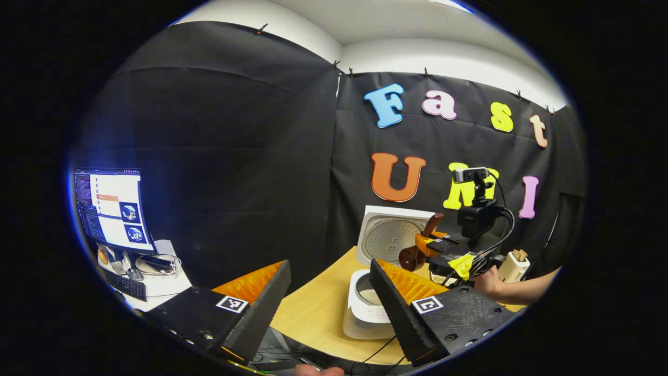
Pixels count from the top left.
Prompt: From where this photo was taken, how far away is the rice cooker near (370,307)? Use cm.
Response: 29.3cm

Prompt: The bench near (315,315) is it farther from camera than pixel (266,206)?
Response: no

Prompt: Tell me how far into the scene pixel (402,171) sits, measured from the camera. Use cm.
Response: 89.5cm

Prompt: How far is it from the bench near (315,315) over to the rice cooker near (370,307)? Use cm.
Response: 19.0cm

Prompt: Which lies at the greater depth: pixel (402,113) or pixel (272,158)?
Response: pixel (402,113)

